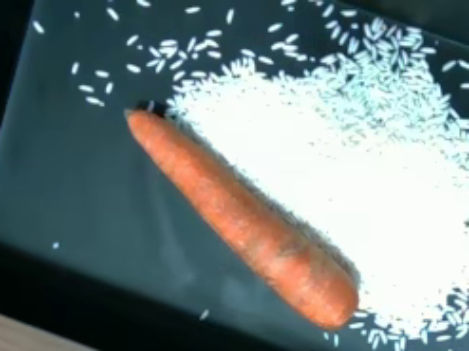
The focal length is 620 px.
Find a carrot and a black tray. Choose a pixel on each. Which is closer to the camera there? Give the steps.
Carrot: at (281, 253), depth ≈ 26.8 cm
Black tray: at (54, 243), depth ≈ 30.2 cm
Depths: 26.8 < 30.2
Closer to the camera: carrot
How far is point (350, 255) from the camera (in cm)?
28.7
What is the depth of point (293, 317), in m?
0.295
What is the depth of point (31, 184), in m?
0.298
